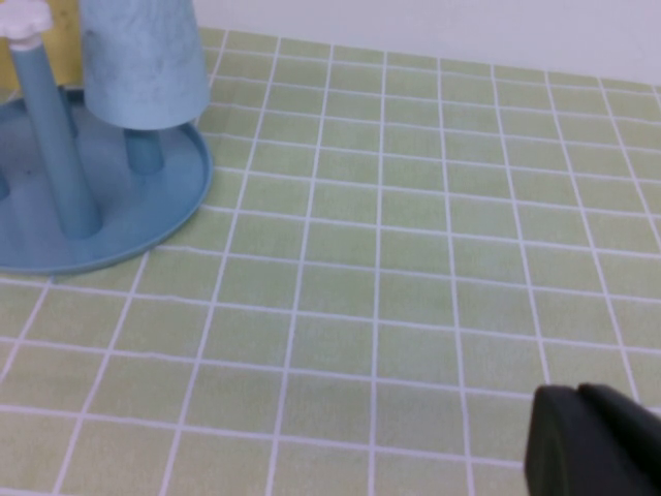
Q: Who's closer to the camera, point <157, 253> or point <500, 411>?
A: point <500, 411>
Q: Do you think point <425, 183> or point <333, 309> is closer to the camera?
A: point <333, 309>
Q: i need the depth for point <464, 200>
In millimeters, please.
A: 465
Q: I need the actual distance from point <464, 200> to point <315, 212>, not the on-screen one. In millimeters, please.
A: 113
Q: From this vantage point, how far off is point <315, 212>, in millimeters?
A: 443
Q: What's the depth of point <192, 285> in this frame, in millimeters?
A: 389
